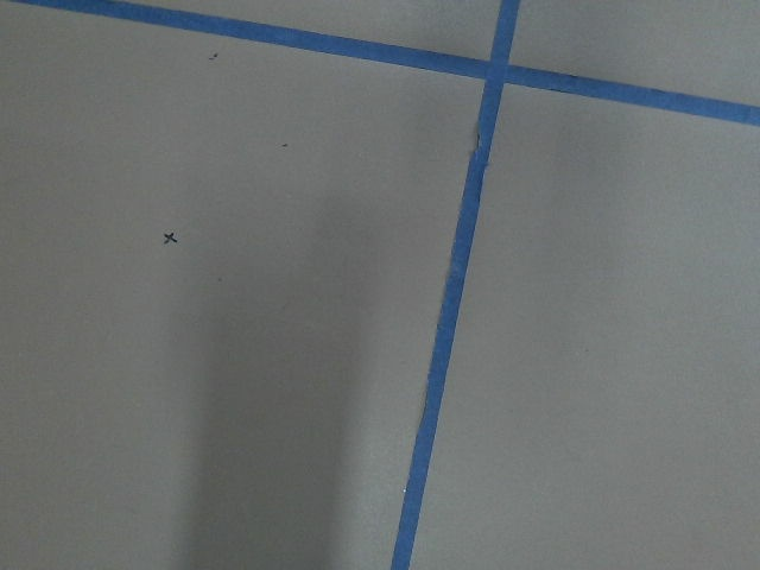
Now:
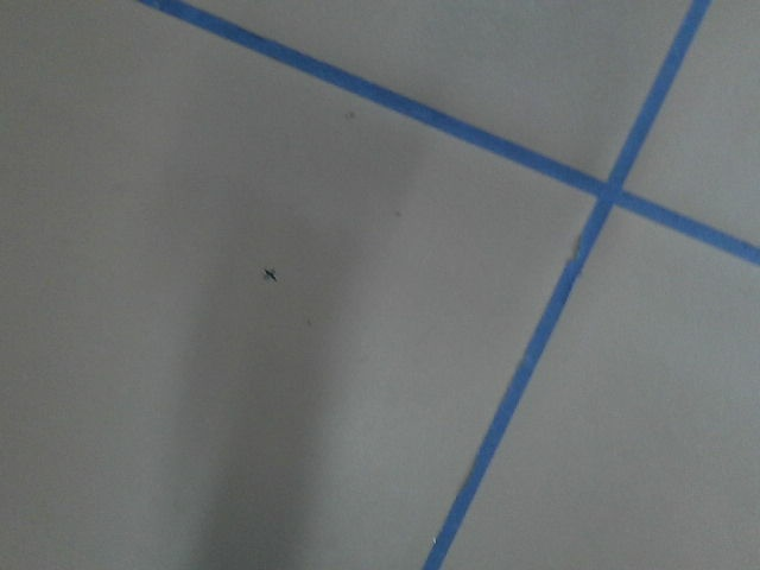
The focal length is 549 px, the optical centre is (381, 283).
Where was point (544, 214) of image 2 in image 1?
[434, 110]
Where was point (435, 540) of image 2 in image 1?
[404, 490]
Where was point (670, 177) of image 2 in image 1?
[557, 41]
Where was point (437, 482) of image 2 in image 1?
[391, 424]
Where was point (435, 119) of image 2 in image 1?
[298, 40]
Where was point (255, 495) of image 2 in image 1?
[201, 480]
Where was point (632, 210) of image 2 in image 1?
[526, 84]
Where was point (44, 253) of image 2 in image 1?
out of view
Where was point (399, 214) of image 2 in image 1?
[284, 145]
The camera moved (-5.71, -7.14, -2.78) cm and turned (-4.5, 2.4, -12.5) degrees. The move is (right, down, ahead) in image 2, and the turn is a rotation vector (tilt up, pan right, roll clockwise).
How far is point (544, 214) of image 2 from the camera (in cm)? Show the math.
Same point in image 1: (434, 110)
Lens distortion: small
Corrected for the turn = (434, 110) rotated by (4.5, -2.4, 12.5) degrees = (454, 76)
Disparity in y = 76 − 214 = -138 px
Pixels from centre = 76 − 283 = -207 px
Depth = (focal length × move down − pixels from centre × move ahead) / disparity = (549 × (-7.14) − (-207) × (-2.78)) / (-138) = (-3919.86 − 575.46) / (-138) = -4495.32 / (-138) = 32.6 cm
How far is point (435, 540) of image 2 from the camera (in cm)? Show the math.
Same point in image 1: (404, 490)
Lens distortion: small
Corrected for the turn = (404, 490) rotated by (4.5, -2.4, 12.5) degrees = (341, 440)
Disparity in y = 440 − 540 = -100 px
Pixels from centre = 440 − 283 = 157 px
Depth = (focal length × move down − pixels from centre × move ahead) / disparity = (549 × (-7.14) − 157 × (-2.78)) / (-100) = (-3919.86 − (-436.46)) / (-100) = -3483.4 / (-100) = 34.8 cm
